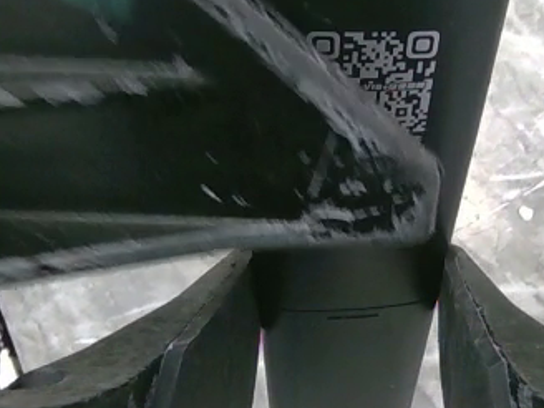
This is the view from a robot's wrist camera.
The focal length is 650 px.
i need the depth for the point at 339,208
9.3 cm

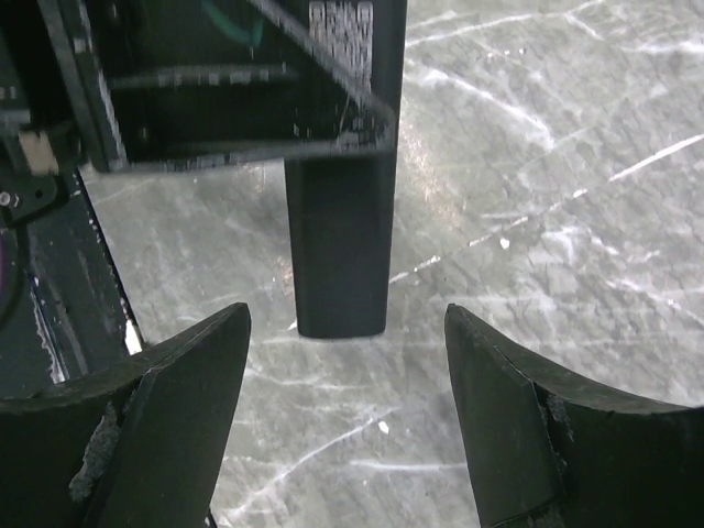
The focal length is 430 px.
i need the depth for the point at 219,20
11.5 cm

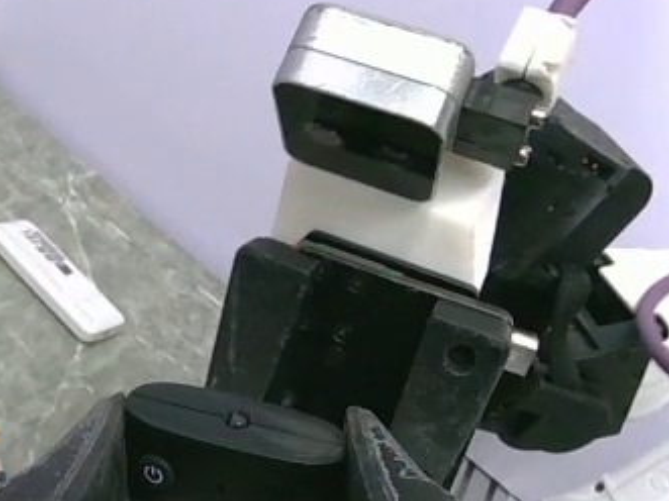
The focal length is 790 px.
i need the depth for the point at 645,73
68.9 cm

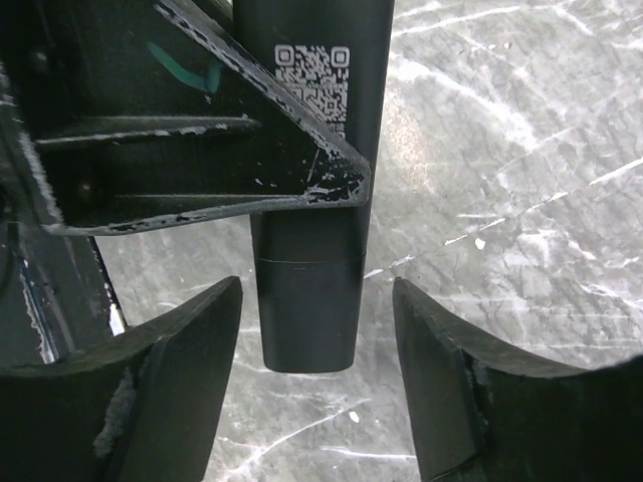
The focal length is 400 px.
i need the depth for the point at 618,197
24.1 cm

